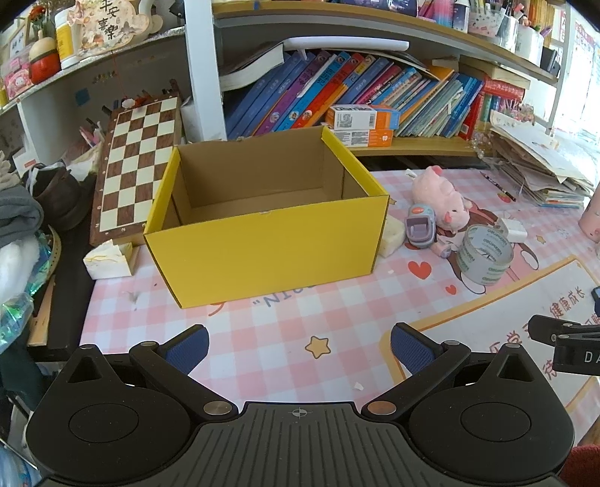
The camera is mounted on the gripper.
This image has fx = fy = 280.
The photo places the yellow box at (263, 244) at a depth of 10.6 inches.
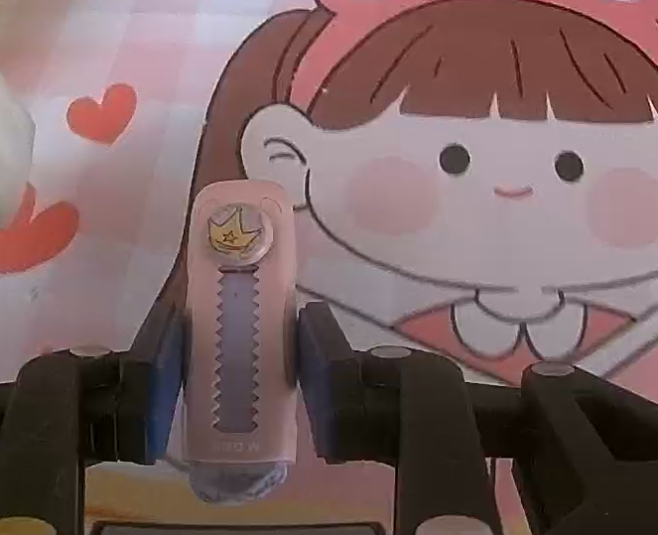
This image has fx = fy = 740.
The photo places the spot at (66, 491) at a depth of 2.6 inches.
